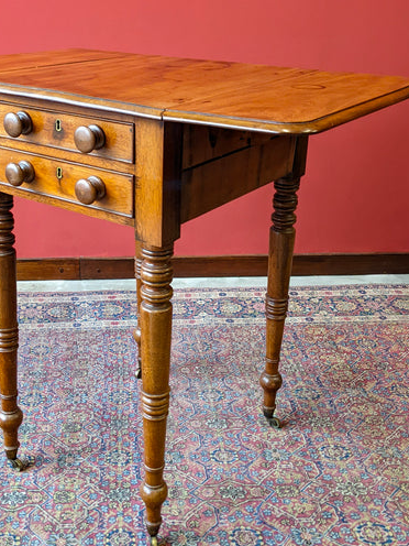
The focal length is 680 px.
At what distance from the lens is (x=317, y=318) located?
120 inches

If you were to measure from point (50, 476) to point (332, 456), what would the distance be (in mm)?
880

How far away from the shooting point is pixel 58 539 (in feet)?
5.91

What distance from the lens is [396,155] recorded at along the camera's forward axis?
3317 millimetres

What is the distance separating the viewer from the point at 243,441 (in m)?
2.23

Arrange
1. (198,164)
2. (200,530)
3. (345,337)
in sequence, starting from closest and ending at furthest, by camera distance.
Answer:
(198,164)
(200,530)
(345,337)

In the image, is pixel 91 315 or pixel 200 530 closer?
pixel 200 530

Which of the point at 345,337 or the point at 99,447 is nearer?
the point at 99,447

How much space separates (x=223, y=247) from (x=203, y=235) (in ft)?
0.39

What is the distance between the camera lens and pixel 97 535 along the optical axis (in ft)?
5.99

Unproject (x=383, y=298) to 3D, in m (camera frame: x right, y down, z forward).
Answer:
(0.83, 0.12, 3.25)

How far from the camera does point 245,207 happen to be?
332cm

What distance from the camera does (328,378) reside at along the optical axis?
261cm

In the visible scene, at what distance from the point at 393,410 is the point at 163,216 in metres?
1.37

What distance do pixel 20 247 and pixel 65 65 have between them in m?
1.54

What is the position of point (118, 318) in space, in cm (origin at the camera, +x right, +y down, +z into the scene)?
(-38, 20, 296)

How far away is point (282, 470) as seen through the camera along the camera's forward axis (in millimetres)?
2114

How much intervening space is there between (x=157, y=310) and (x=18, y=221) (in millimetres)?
1848

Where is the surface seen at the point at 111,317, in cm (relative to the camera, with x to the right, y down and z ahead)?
(-41, 20, 297)

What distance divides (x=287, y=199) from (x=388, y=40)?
1.48m

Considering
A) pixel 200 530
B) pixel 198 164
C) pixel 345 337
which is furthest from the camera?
pixel 345 337

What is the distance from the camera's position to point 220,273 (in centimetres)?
341
